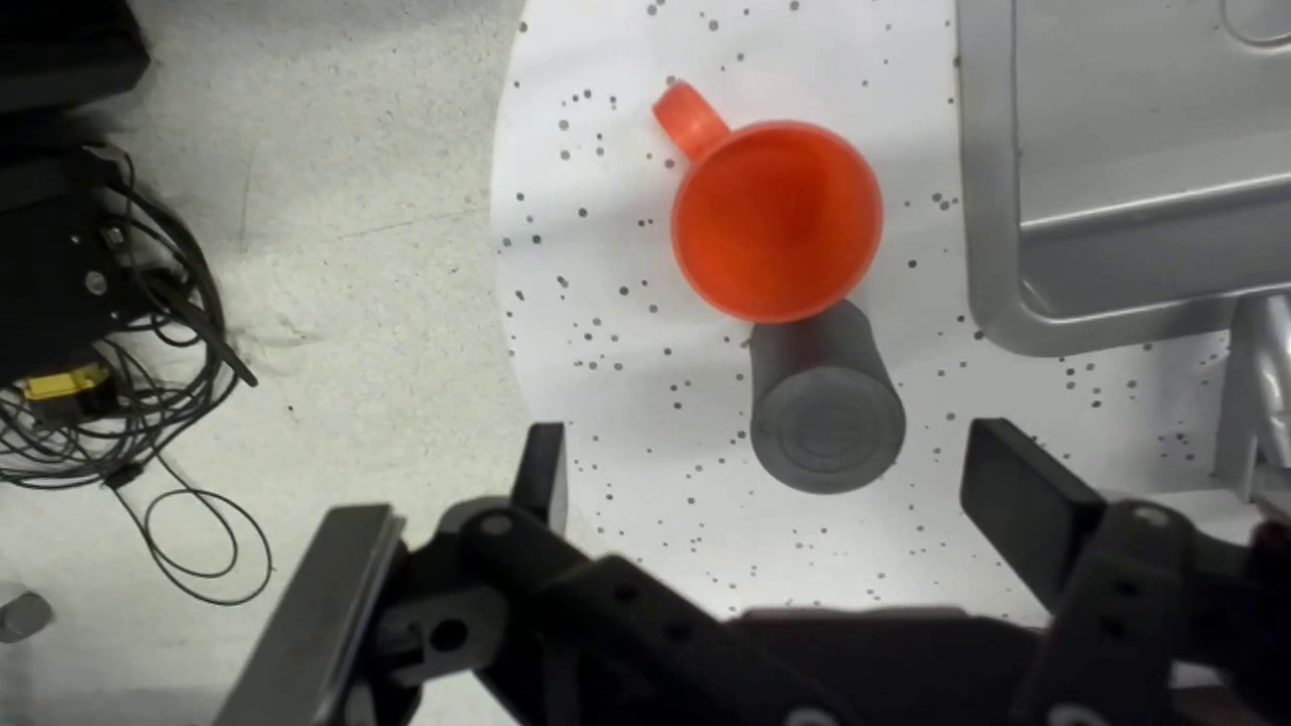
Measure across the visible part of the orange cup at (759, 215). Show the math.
Physical size: about 5.7 cm
Edge pixels: (678, 189), (874, 253)
Apparent size = sqrt((874 - 678)^2 + (253 - 189)^2) = 206 px
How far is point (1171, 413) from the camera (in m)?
0.256
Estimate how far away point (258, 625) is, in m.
1.206
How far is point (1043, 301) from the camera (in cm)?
25.1
